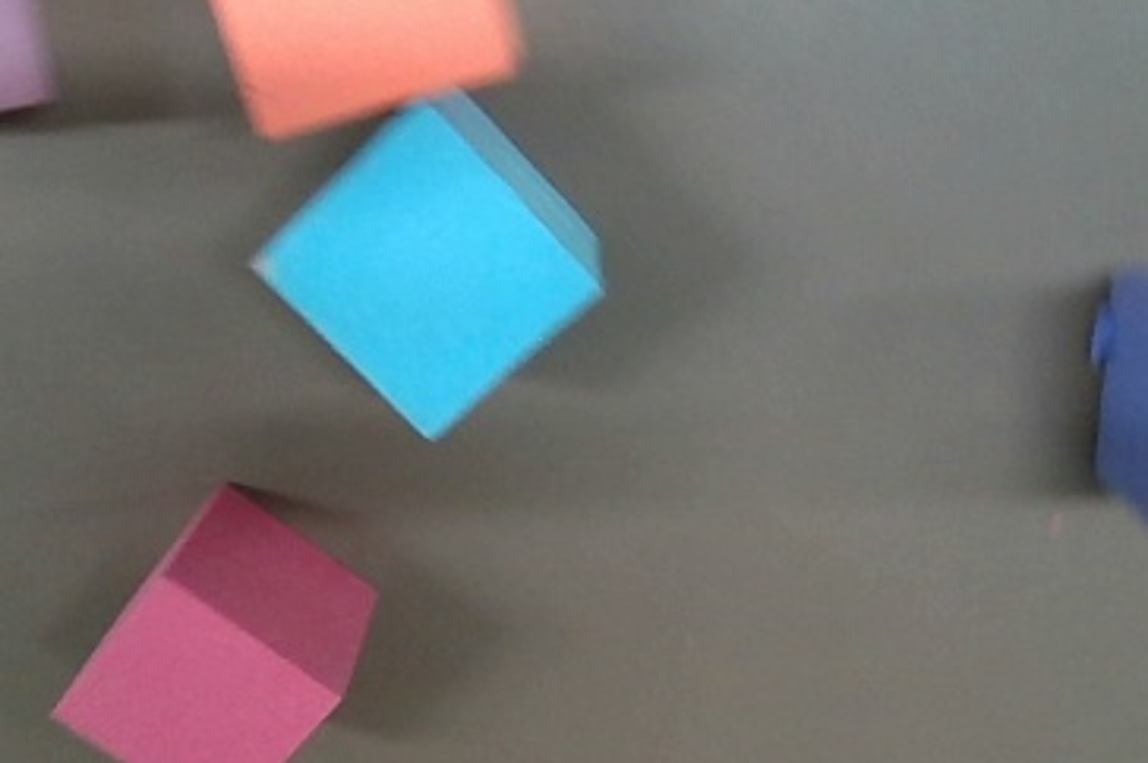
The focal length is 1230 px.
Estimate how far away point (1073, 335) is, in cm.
34.2
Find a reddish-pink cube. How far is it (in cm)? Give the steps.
Position in the image: (228, 657)
Edge pixels: (137, 596), (315, 726)
Span in pixels = sqrt((315 - 137)^2 + (726 - 596)^2) = 220 px
True span: about 6.0 cm
Depth = focal length * true span / span in pixels = 1230 * 6.0 / 220 = 33.5 cm
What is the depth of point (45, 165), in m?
0.348
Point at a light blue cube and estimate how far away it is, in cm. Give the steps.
Position in the image: (436, 260)
Edge pixels: (343, 167), (531, 354)
Span in pixels = sqrt((531 - 343)^2 + (354 - 167)^2) = 265 px
True span: about 6.3 cm
Depth = focal length * true span / span in pixels = 1230 * 6.3 / 265 = 29.2 cm
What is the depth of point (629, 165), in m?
0.336
